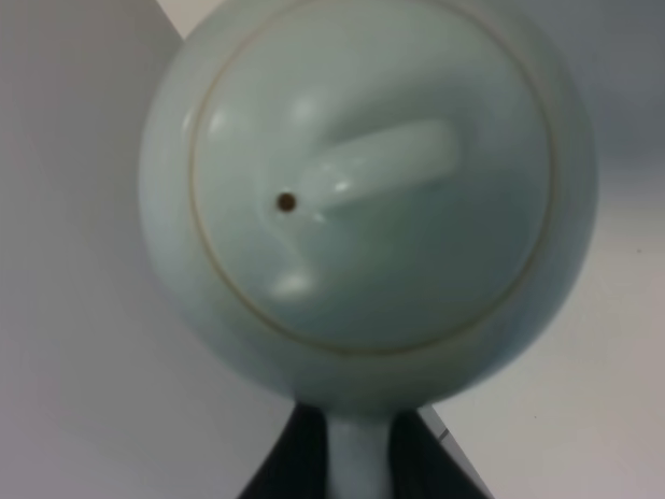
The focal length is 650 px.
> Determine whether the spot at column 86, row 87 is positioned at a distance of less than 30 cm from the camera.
no
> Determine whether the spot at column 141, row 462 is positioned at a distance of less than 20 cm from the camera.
no
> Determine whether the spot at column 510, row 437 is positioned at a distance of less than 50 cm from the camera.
yes
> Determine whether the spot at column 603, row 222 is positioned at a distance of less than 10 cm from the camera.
no
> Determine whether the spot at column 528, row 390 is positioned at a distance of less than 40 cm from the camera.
yes
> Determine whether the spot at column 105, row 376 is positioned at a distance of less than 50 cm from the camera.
yes
